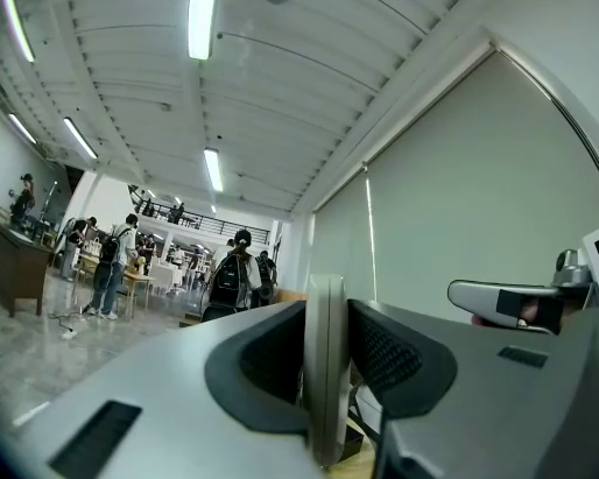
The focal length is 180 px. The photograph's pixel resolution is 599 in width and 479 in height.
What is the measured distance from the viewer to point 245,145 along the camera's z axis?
2.557 m

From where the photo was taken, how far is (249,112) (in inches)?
75.94

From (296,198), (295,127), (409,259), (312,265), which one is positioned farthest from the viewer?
(296,198)

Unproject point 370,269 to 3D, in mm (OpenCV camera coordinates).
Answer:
(744, 340, 1781)

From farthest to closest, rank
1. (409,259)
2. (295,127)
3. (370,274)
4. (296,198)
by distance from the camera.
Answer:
(296,198) → (295,127) → (370,274) → (409,259)

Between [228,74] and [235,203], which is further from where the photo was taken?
[235,203]

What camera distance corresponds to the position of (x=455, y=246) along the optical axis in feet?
3.072

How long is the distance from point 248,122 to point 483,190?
2.720 meters

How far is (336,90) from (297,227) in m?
3.029

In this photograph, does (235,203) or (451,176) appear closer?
(451,176)

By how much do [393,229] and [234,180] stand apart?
11.065ft

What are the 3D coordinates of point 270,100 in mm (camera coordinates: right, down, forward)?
(-401, -1647, 1732)

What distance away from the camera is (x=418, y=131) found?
1.317 metres

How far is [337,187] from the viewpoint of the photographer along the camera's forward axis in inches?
109.51

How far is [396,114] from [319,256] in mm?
2446

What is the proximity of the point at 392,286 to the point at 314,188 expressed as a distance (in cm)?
240.7

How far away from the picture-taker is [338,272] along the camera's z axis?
7.891ft

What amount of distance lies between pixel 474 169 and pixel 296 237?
353.8cm

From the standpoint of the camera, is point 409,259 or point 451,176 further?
point 409,259

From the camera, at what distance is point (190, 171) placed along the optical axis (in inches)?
137.68

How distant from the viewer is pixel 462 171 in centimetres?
90.3

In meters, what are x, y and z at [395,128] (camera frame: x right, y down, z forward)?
(1.030, -1.203, 1.489)

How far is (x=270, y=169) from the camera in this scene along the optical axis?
3.137 metres
